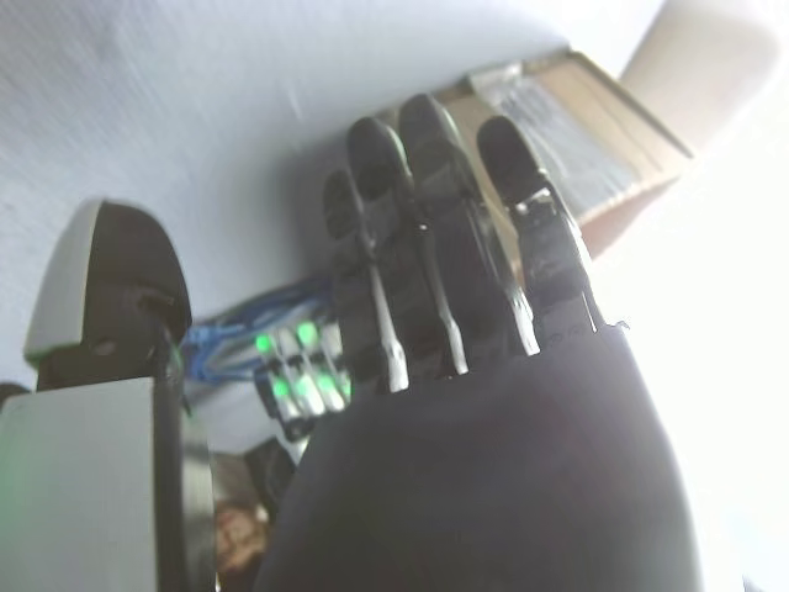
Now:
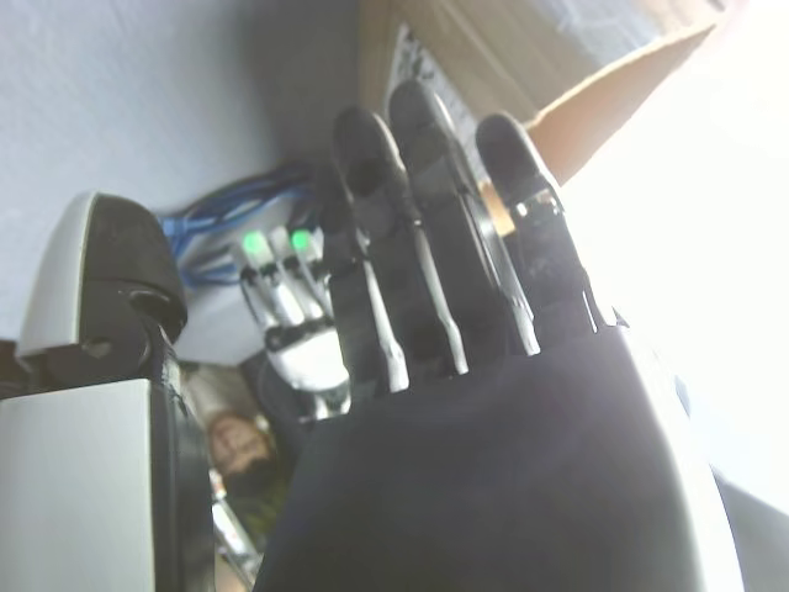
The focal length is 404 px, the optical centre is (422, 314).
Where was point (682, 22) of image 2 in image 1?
[656, 169]
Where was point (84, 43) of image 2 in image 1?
[154, 194]
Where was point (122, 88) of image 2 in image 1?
[179, 225]
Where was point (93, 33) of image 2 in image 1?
[162, 187]
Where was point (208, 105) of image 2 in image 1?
[249, 234]
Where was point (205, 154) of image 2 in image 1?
[241, 272]
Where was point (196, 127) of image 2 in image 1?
[237, 251]
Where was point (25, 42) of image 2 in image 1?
[106, 195]
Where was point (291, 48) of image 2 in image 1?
[323, 190]
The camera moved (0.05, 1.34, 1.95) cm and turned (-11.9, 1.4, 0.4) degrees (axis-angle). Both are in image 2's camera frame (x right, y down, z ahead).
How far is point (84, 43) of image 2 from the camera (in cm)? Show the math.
Match in image 1: (154, 194)
Lens distortion: too large to triangulate
Depth by eye: about 16.5 cm
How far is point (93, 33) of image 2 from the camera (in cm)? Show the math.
Match in image 1: (162, 187)
Lens distortion: too large to triangulate
Depth by eye: about 16.3 cm
